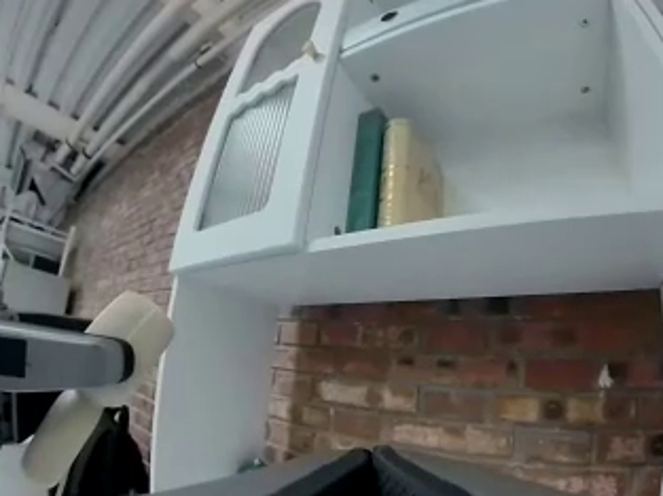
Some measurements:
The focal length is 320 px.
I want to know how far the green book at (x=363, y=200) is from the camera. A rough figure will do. 44 centimeters
